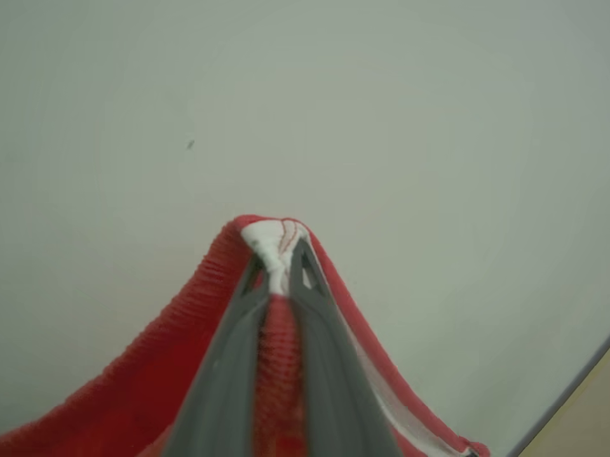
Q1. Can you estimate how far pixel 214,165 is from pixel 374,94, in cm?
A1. 21.8 centimeters

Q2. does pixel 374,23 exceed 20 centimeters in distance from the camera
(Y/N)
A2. Y

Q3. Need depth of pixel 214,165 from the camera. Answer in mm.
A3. 308 millimeters

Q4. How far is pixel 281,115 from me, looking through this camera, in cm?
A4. 33.4 centimeters

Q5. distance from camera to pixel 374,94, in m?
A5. 0.389 meters

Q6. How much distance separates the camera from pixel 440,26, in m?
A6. 0.414 meters

